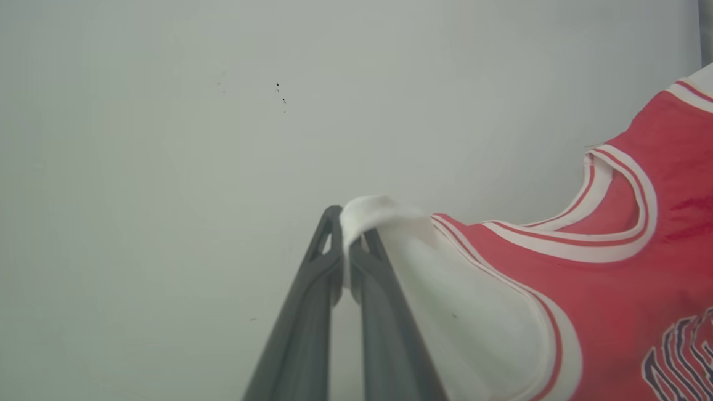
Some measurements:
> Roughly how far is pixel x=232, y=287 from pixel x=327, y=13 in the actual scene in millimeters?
Straight line: 502 millimetres.
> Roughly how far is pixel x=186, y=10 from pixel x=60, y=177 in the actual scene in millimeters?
Straight line: 322 millimetres.
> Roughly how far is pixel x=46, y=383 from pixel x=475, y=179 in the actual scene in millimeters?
Straight line: 870 millimetres.
